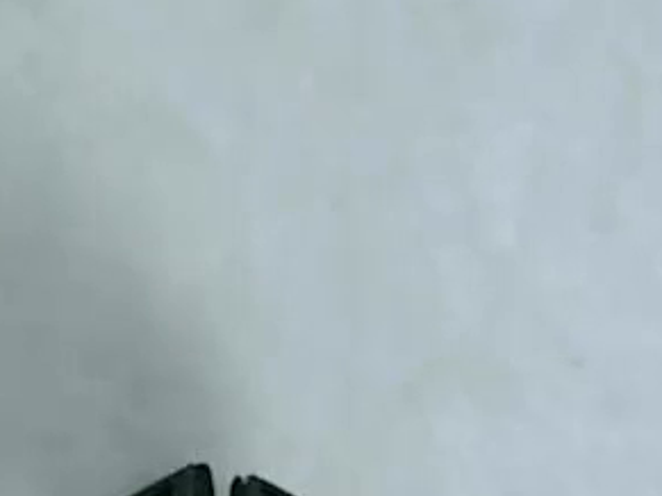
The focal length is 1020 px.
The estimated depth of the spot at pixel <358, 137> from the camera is 4.6 inches.
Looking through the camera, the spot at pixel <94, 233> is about 4.6 inches away.
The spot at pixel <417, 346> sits 4.8 inches from the camera.
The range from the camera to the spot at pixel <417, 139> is 4.6 inches.
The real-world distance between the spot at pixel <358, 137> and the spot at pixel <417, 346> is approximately 1.0 inches.
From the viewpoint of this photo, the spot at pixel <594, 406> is 4.9 inches away.
